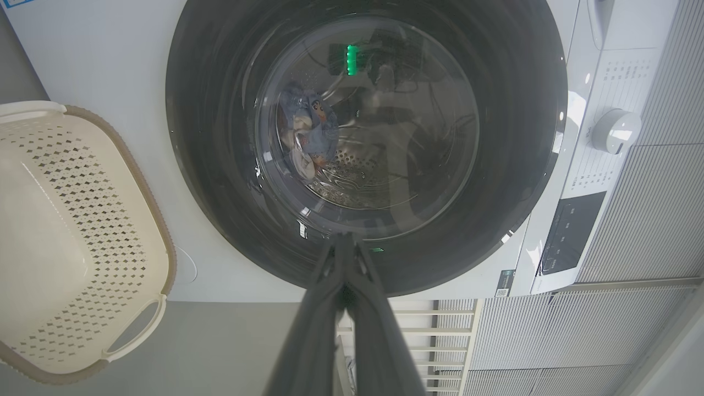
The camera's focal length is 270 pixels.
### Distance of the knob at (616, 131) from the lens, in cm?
33.5cm.

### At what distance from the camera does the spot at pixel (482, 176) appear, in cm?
35.3cm.

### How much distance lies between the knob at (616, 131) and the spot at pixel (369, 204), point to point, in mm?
346mm.

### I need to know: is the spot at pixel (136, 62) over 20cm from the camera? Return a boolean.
True

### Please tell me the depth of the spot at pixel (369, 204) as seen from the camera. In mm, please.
447mm.

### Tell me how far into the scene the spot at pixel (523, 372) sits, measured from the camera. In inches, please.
82.2in.

